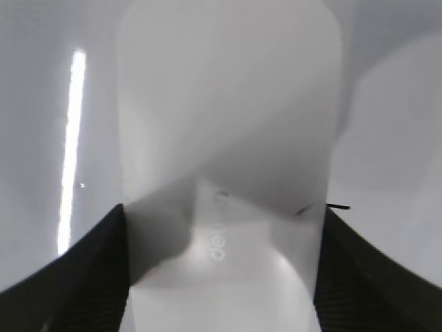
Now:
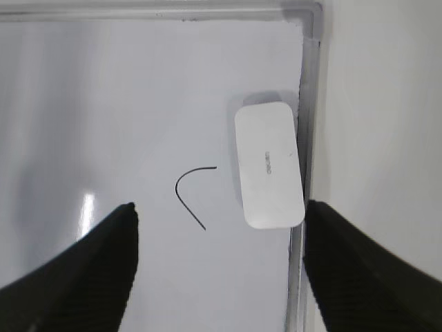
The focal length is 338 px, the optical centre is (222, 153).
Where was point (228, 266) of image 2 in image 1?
out of view
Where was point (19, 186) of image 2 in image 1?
out of view
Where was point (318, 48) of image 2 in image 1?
out of view
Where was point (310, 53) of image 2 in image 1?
out of view
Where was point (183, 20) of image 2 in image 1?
out of view
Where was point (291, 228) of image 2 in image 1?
out of view
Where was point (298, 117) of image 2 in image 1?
out of view
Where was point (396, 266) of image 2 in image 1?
on the gripper
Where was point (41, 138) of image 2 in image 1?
out of view
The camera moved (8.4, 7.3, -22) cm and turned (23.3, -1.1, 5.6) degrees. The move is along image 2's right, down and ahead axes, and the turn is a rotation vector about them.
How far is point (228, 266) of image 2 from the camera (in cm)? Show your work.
Match in image 1: out of view, so can't triangulate
Depth ≈ 37.0 cm
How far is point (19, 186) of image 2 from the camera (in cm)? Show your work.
Match in image 1: out of view, so can't triangulate
Depth ≈ 43.0 cm
